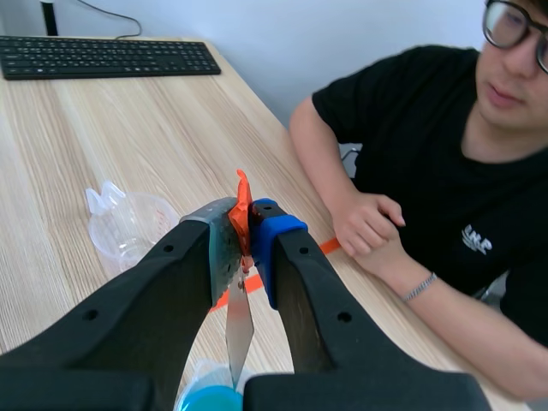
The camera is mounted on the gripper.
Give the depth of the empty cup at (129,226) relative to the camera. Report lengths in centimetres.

43 centimetres

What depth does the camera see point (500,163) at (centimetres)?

48 centimetres

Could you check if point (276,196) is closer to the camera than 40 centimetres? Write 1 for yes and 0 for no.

0

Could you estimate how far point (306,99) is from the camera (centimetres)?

68 centimetres

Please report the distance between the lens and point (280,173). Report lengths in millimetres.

634 millimetres

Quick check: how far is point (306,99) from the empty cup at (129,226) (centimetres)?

43 centimetres

